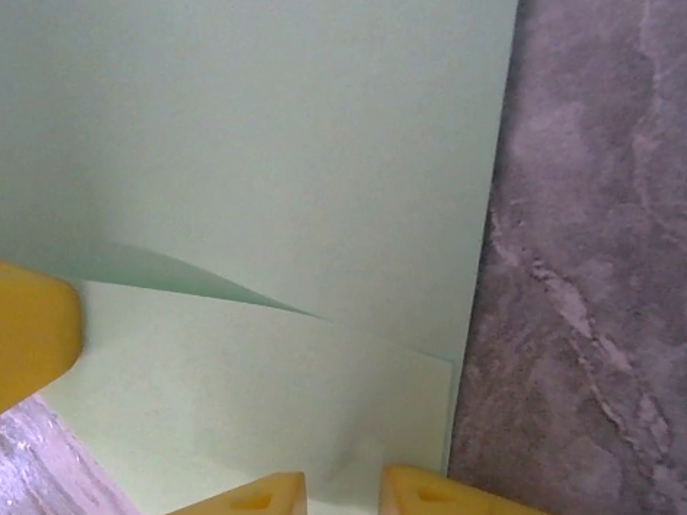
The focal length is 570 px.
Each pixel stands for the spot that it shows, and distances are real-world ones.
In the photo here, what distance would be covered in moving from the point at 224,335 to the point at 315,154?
35mm

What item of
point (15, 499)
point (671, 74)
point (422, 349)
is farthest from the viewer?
point (15, 499)

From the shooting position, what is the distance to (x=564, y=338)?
75 mm

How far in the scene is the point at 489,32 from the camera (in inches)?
2.84

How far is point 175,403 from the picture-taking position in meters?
0.105

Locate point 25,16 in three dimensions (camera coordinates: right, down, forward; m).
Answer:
(-0.060, -0.045, 0.107)

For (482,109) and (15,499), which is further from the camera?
(15,499)

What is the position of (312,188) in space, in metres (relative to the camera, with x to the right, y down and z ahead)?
(-0.005, -0.011, 0.088)

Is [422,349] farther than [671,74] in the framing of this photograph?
Yes

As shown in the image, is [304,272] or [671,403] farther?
[304,272]

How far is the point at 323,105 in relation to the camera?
8.4cm

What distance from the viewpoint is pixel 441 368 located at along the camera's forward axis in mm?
84

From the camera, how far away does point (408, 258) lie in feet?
0.273

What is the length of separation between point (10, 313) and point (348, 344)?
0.054m

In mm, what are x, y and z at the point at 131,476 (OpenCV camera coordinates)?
(-44, 45, 115)

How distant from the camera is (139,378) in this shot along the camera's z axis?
4.23 inches

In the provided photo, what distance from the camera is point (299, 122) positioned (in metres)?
0.087

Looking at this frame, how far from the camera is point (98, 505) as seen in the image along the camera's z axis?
13.4cm

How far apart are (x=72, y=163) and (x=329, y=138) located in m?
0.054

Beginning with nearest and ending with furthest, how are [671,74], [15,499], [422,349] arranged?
[671,74] → [422,349] → [15,499]

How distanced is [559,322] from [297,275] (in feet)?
0.132

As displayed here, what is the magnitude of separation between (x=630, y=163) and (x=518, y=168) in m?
0.013
